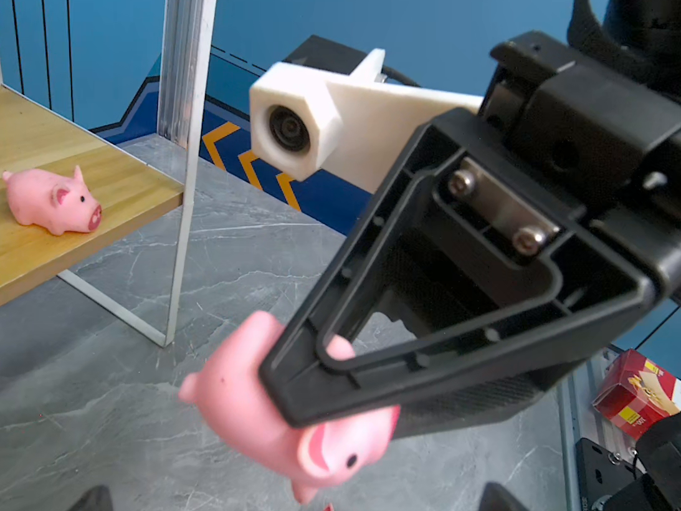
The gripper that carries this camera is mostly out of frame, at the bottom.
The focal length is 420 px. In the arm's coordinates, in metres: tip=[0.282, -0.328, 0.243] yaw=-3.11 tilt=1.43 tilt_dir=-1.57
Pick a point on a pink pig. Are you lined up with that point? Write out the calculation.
Pink pig: pixel (278, 426)
Going straight down, the gripper lands at: (300, 506)
Gap right in the image ≈ -0.009 m
Gap up in the image ≈ 0.006 m
Image right, in the arm's axes = (cos(yaw), sin(yaw)) = (cos(-3.11), sin(-3.11)) = (-1.000, -0.032)
Image up, in the arm's axes = (-sin(yaw), cos(yaw)) = (0.032, -1.000)
Move = gap right × image right + gap up × image up = -0.009 × (-1.000, -0.032) + 0.006 × (0.032, -1.000) = (0.009, -0.006) m
New position = tip + move = (0.282, -0.328) + (0.009, -0.006) = (0.291, -0.334) m
Length of the move = √(0.009² + (-0.006)²) = 0.011 m
Lined up (within 0.02 m)? 0.011 < 0.02, so yes
